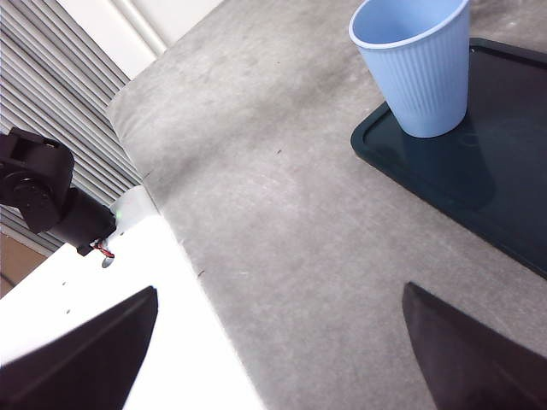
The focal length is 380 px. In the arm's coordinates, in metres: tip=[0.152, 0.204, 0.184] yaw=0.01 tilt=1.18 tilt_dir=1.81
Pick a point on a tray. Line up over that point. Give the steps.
Tray: pixel (481, 172)
Going straight down, the gripper lands: below the picture
Error right in the picture ≈ 0.090 m
Error up in the picture ≈ 0.156 m
Picture right, in the arm's axes = (cos(yaw), sin(yaw)) = (cos(0.01), sin(0.01)) = (1.000, 0.010)
Picture up, in the arm's axes = (-sin(yaw), cos(yaw)) = (-0.010, 1.000)
Move = error right * picture right + error up * picture up = 0.090 * (1.000, 0.010) + 0.156 * (-0.010, 1.000) = (0.088, 0.157) m
New position = tip + move = (0.152, 0.204) + (0.088, 0.157) = (0.240, 0.361) m
Distance to move = sqrt(0.088^2 + 0.157^2) = 0.180 m
Lined up to begin with (within 0.02 m)? 0.180 >= 0.02, so no
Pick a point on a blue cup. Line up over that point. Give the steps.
Blue cup: pixel (413, 42)
Going straight down, the gripper lands: below the picture
Error right in the picture ≈ 0.073 m
Error up in the picture ≈ 0.186 m
Picture right, in the arm's axes = (cos(yaw), sin(yaw)) = (cos(0.01), sin(0.01)) = (1.000, 0.010)
Picture up, in the arm's axes = (-sin(yaw), cos(yaw)) = (-0.010, 1.000)
Move = error right * picture right + error up * picture up = 0.073 * (1.000, 0.010) + 0.186 * (-0.010, 1.000) = (0.071, 0.187) m
New position = tip + move = (0.152, 0.204) + (0.071, 0.187) = (0.223, 0.391) m
Distance to move = sqrt(0.071^2 + 0.187^2) = 0.200 m
Lined up to begin with (within 0.02 m)? 0.200 >= 0.02, so no
